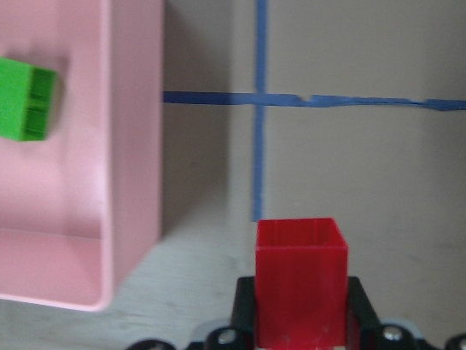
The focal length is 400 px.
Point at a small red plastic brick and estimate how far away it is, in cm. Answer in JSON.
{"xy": [299, 282], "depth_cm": 13.2}
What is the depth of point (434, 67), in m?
0.30
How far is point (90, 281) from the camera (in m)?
0.28
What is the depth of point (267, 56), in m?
0.32
